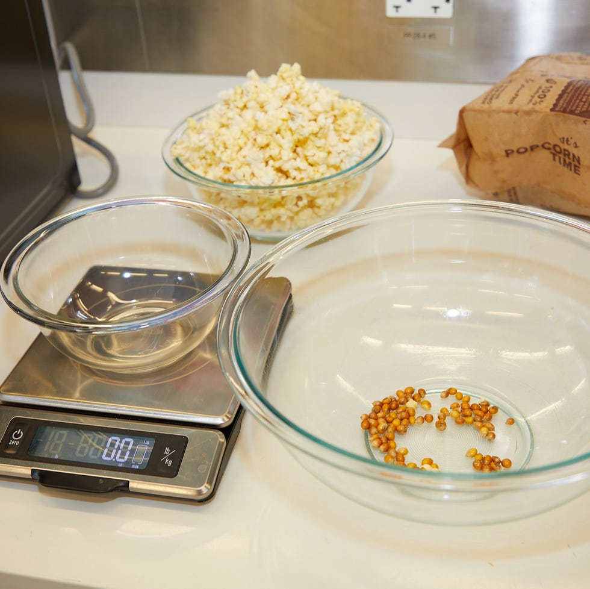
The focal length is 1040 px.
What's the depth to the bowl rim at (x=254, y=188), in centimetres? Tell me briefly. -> About 97.1 cm.
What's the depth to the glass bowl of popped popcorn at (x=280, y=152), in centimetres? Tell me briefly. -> About 98.3 cm.
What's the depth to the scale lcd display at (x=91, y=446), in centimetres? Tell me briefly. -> About 82.9 cm.
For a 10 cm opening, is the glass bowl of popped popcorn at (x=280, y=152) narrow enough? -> no
